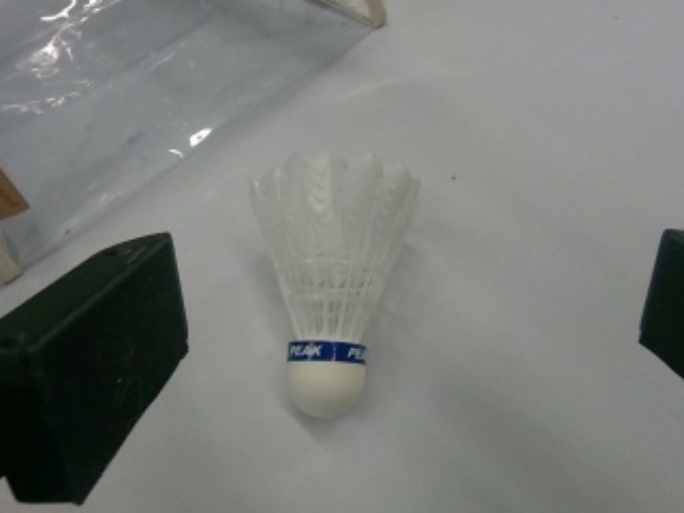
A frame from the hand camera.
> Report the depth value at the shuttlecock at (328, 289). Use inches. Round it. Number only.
6
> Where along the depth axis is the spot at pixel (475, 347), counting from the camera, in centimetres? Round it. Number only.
16
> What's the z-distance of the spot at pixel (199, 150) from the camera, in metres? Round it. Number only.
0.25
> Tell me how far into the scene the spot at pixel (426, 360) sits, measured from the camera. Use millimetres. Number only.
162
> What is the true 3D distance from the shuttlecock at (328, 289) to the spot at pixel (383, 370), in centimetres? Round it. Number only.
4
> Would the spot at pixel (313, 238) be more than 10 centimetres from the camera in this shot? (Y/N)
Y.
